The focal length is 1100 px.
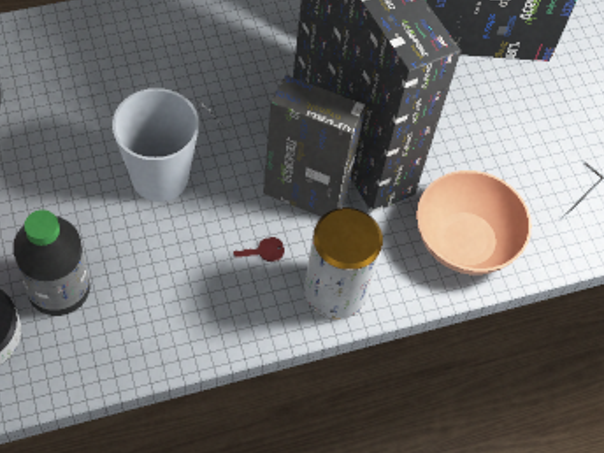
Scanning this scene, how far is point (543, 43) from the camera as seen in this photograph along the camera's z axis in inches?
50.11

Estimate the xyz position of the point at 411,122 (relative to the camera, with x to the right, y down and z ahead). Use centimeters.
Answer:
(10.4, -10.0, 104.9)

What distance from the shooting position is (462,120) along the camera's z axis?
1254 mm

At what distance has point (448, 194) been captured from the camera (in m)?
1.179

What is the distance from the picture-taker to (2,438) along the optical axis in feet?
3.461

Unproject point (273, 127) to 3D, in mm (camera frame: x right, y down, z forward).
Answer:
(-28, -97, 1072)

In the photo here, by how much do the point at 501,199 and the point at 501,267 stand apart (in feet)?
0.309

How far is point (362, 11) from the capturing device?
100.3 cm

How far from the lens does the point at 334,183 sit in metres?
1.113

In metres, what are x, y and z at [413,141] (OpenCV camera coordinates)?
(0.110, -0.084, 1.087)

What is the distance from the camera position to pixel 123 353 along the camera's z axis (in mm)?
1091

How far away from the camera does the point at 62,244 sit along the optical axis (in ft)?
3.345

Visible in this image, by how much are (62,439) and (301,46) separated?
83.9cm

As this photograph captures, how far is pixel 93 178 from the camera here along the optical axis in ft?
3.883
